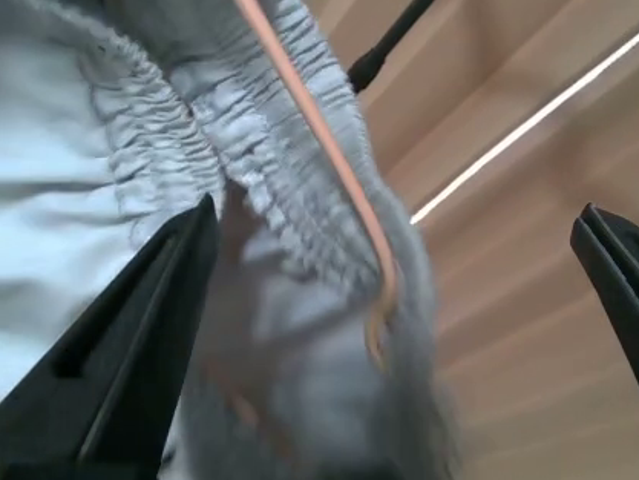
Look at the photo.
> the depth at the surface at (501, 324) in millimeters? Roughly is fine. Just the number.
841
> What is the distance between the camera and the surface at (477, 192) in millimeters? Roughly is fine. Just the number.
812
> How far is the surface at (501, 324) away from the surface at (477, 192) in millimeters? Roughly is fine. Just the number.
235
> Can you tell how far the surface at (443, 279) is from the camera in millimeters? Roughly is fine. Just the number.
913
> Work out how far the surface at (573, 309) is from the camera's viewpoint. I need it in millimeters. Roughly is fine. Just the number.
741
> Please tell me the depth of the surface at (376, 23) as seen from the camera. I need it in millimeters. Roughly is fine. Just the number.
892
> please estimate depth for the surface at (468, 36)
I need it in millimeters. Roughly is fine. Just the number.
776
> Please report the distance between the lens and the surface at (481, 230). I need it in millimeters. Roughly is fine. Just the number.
830
